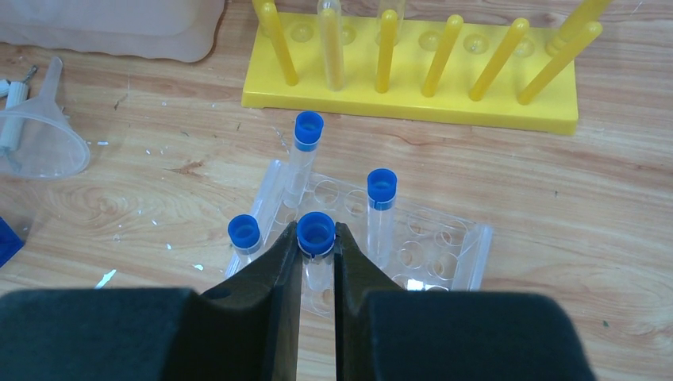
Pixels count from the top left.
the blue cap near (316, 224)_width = 1.2 centimetres
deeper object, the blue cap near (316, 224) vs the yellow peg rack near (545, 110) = the yellow peg rack
